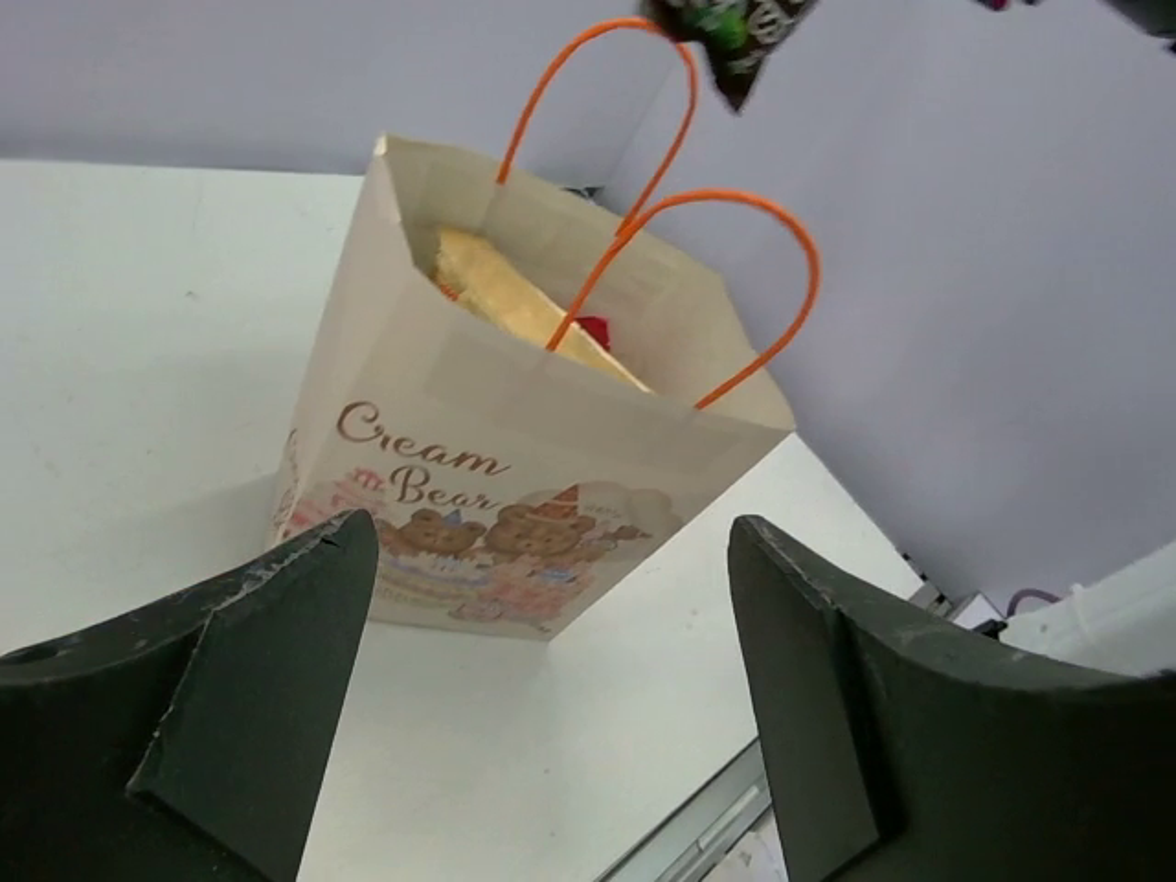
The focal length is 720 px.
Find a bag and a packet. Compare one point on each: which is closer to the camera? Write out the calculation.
Bag: pixel (520, 476), depth ≈ 37.0 cm
Packet: pixel (741, 32), depth ≈ 25.8 cm
Comparison: 25.8 < 37.0
Closer to the camera: packet
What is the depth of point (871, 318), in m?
0.85
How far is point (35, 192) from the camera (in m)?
0.58
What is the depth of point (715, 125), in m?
0.93
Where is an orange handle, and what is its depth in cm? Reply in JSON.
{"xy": [724, 386], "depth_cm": 37.7}
